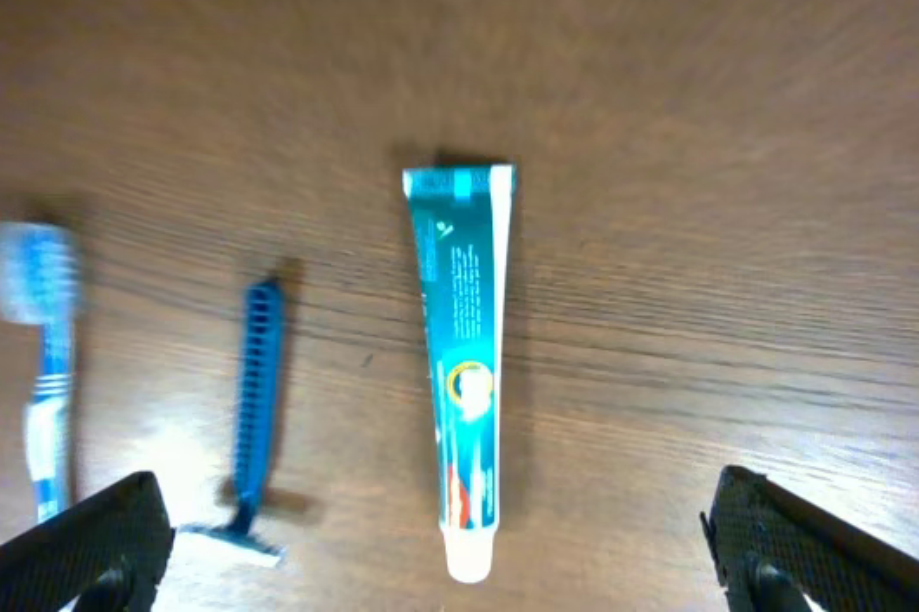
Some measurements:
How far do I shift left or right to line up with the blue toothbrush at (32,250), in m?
Left by 0.147 meters.
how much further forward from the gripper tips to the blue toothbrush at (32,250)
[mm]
Around 116 millimeters.
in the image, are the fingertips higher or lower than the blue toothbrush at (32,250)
Lower.
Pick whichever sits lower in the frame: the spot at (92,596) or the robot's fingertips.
The spot at (92,596).
